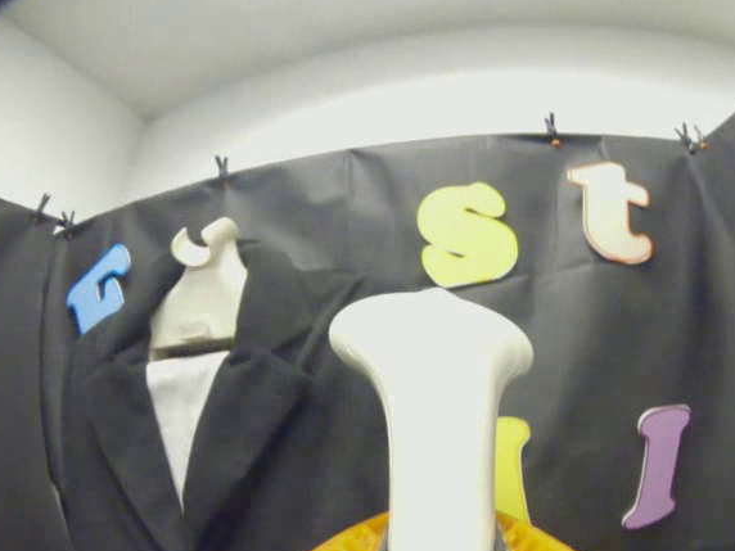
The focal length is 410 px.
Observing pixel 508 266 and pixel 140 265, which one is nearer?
pixel 508 266

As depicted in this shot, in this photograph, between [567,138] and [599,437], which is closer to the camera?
[599,437]

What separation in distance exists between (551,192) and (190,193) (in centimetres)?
89.9

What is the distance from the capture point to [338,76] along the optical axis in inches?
69.11

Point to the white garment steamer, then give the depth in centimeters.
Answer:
[436,447], 11.7 centimeters

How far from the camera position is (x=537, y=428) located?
0.64m

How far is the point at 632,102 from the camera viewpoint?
47.53 inches

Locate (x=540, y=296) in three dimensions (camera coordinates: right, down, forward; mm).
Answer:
(330, 38, 750)

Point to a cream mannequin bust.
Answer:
(203, 299)

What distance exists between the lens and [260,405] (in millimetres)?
275

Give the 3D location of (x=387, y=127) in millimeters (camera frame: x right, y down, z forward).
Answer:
(49, -647, 1480)

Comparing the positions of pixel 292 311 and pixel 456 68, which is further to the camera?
pixel 456 68

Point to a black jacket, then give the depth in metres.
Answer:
[243, 434], 0.263 metres

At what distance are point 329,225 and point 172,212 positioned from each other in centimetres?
46.8

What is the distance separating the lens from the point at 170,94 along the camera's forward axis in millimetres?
2045

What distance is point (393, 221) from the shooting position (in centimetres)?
86.6

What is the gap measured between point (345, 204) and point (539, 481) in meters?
0.75

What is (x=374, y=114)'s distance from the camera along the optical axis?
5.058ft

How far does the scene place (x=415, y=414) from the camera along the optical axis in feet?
0.42

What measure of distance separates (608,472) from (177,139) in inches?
94.03
